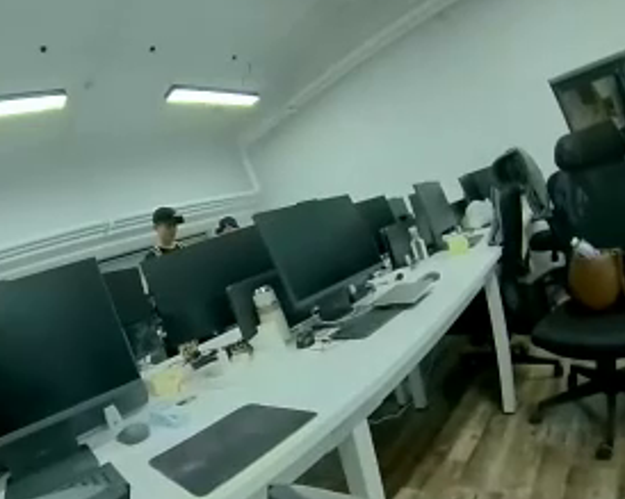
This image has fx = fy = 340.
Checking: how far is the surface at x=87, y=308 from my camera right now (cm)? Depth: 61.8 centimetres.
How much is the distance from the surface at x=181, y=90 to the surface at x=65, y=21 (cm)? Straight line: 121.5 centimetres.
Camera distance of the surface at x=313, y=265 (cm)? Approximately 115.0 centimetres.
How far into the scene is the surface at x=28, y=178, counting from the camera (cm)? I'd say 280.1 centimetres.
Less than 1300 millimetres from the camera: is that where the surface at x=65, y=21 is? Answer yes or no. No.
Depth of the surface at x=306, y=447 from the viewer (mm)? That's 482 millimetres.
